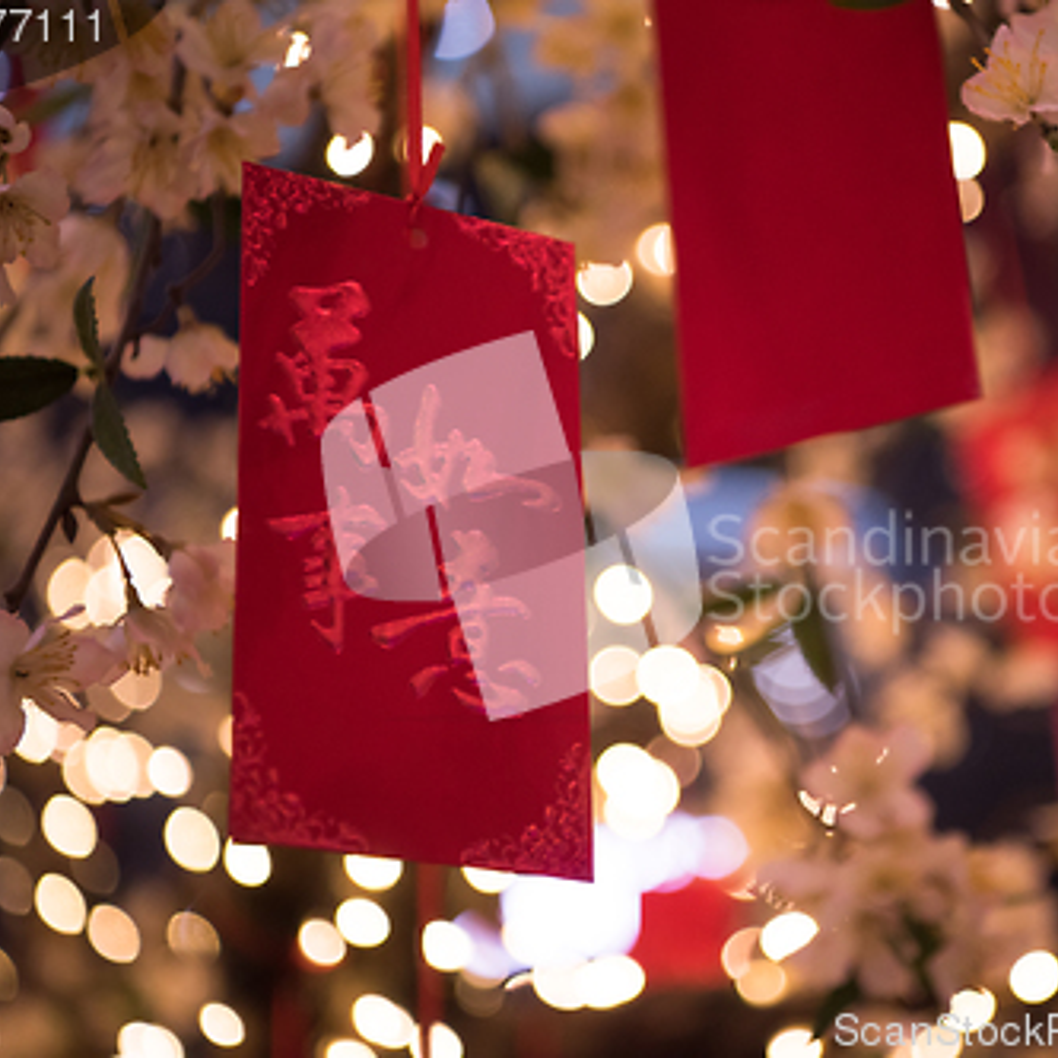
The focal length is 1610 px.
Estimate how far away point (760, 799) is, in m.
0.52
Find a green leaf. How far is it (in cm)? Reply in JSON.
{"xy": [814, 637], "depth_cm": 47.4}
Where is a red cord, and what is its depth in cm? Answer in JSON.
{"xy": [424, 970], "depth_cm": 43.6}
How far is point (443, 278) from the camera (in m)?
0.33
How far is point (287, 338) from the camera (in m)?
0.31
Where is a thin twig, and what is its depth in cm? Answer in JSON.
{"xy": [87, 436], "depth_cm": 33.9}
